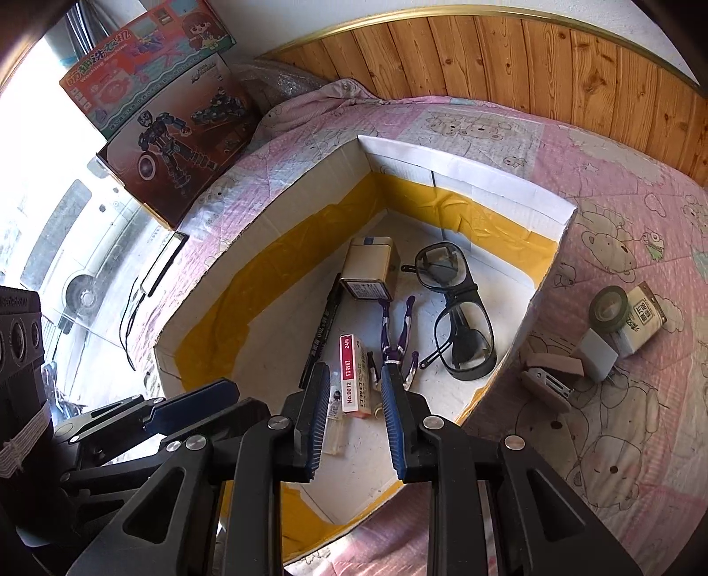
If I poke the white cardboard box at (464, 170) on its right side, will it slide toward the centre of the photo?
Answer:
yes
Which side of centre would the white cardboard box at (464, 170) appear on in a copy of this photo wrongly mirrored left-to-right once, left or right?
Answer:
left
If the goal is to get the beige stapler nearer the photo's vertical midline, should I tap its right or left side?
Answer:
right
